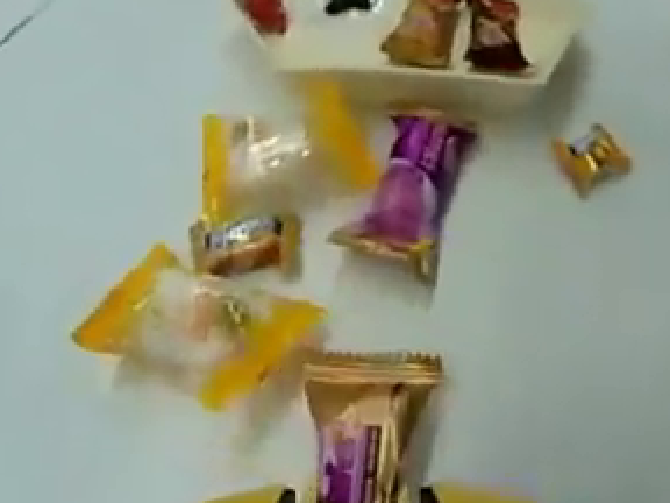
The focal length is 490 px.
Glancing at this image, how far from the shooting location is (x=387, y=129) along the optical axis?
22.3 centimetres

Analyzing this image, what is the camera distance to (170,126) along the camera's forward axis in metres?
0.232

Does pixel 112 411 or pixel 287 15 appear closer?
pixel 112 411

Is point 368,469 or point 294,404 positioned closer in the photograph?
point 368,469

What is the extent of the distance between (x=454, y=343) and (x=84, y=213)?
0.552ft

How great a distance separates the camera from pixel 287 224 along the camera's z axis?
0.189 m

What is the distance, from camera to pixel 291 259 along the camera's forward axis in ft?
0.600

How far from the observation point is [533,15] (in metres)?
0.275

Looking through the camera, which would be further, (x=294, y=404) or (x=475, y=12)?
(x=475, y=12)

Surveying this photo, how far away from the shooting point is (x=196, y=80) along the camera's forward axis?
0.833ft

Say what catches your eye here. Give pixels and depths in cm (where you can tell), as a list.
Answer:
- orange-brown bar (424, 24): 24.7 cm
- purple packet (417, 182): 18.2 cm
- small orange candy (587, 154): 20.1 cm
- yellow-ended clear wrapper (194, 327)
- small gold candy (245, 243): 18.1 cm
- red-brown bar (501, 29): 24.7 cm

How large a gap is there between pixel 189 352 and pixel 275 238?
0.056m

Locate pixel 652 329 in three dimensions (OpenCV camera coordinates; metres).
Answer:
(0.126, 0.029, 0.164)

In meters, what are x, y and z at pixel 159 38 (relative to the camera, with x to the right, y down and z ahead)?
(-0.114, -0.139, 0.284)

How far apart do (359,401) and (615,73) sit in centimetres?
26.1

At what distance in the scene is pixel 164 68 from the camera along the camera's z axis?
26.3cm

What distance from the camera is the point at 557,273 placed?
180 millimetres

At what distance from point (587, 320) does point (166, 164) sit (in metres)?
0.193
